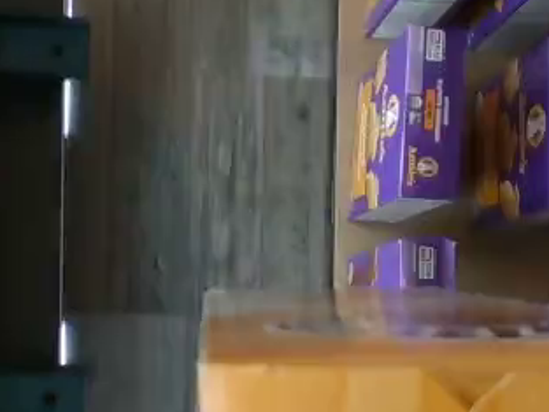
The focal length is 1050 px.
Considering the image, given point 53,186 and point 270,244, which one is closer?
point 53,186

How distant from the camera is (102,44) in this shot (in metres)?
1.088

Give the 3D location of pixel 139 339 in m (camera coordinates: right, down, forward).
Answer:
(-0.136, 0.134, 1.058)

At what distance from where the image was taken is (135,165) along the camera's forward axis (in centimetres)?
107.8

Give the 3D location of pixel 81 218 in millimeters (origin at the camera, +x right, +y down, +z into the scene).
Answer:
(-196, 12, 1064)

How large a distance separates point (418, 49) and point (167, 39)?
0.347 metres

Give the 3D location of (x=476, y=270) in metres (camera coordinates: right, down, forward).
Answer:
(0.195, 0.063, 1.035)

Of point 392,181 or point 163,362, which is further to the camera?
point 163,362

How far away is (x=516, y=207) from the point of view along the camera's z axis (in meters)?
0.916

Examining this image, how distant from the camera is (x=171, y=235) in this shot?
107.4 centimetres

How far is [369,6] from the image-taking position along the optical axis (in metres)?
1.029

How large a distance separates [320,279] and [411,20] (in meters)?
0.284

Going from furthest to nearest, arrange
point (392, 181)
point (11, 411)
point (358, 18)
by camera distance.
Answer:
point (358, 18)
point (392, 181)
point (11, 411)

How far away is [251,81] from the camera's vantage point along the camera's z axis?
1103 mm

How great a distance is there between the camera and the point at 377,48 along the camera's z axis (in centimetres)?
103.5

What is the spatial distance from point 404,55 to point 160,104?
0.328m

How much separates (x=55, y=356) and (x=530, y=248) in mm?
509

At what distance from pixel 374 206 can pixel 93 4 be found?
1.276ft

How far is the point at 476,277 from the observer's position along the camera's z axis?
1.034 meters

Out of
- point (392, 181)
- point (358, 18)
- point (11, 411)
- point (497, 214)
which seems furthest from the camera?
point (358, 18)

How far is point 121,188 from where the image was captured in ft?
3.520

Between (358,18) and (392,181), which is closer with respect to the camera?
(392,181)

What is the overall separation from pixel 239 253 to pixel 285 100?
0.548 ft
